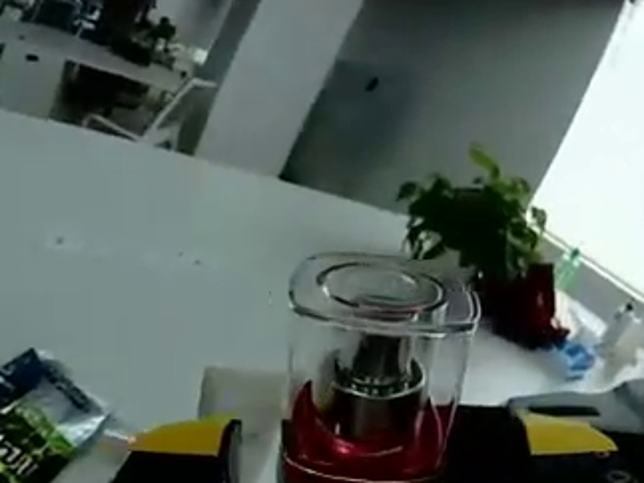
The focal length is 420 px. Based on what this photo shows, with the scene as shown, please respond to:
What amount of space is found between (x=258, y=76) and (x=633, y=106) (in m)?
2.44

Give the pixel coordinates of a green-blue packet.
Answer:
[18,418]

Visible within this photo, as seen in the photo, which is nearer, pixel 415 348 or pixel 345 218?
pixel 415 348

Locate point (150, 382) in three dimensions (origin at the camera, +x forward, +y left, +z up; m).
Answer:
(0.394, 0.179, -0.144)

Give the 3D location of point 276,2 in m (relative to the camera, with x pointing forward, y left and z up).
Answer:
(2.523, 0.352, 1.594)

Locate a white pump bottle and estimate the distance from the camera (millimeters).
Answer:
(621, 340), 1079 millimeters

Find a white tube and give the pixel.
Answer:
[232,392]

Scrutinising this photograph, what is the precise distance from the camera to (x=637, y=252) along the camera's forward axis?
1818mm

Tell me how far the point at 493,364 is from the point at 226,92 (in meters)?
2.53

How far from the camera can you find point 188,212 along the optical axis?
2.672 ft

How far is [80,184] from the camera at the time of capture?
70.1 centimetres

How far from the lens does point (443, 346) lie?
7.6 centimetres

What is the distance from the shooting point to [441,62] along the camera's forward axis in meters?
2.97

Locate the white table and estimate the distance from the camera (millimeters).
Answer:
(28, 228), 507 millimeters

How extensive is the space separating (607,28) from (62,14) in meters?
4.46

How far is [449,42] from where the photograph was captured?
2930 mm

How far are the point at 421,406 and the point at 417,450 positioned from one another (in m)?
0.01

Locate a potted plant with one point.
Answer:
[471,220]

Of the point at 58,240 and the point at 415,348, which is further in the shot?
the point at 58,240

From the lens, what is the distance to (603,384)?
0.86 meters

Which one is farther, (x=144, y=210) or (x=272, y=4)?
(x=272, y=4)

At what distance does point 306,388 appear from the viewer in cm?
8.4
